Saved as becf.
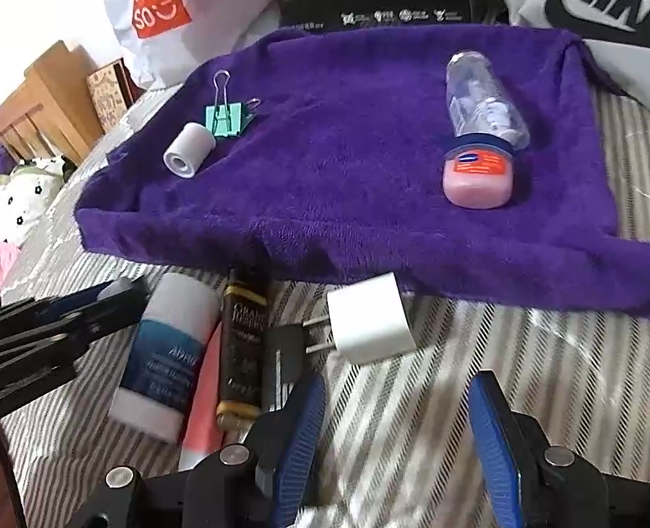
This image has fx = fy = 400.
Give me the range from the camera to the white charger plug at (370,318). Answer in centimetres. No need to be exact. About 14cm.
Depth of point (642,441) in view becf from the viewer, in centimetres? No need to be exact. About 10cm.
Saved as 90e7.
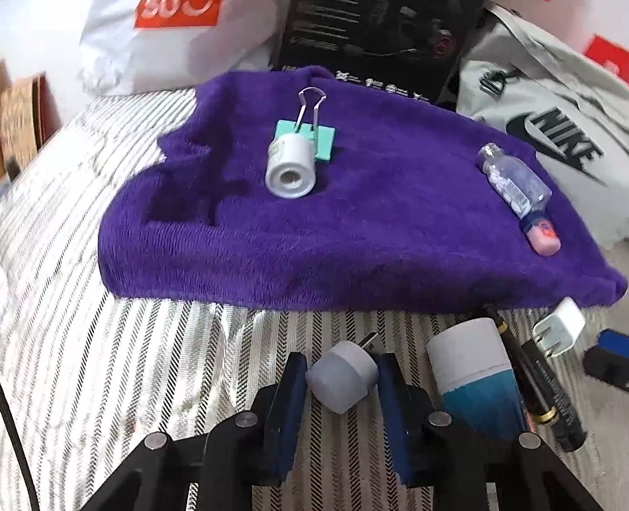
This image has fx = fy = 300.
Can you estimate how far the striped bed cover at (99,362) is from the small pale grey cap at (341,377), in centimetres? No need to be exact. About 11cm.
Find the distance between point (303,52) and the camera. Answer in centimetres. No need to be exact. About 30cm.
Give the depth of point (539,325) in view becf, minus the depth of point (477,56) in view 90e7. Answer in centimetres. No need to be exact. -14cm.
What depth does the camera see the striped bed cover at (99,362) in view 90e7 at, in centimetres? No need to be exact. About 11cm.
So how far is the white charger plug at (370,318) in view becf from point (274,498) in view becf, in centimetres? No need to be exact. About 8cm.
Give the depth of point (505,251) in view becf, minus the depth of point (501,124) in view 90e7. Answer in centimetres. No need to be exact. -17cm.
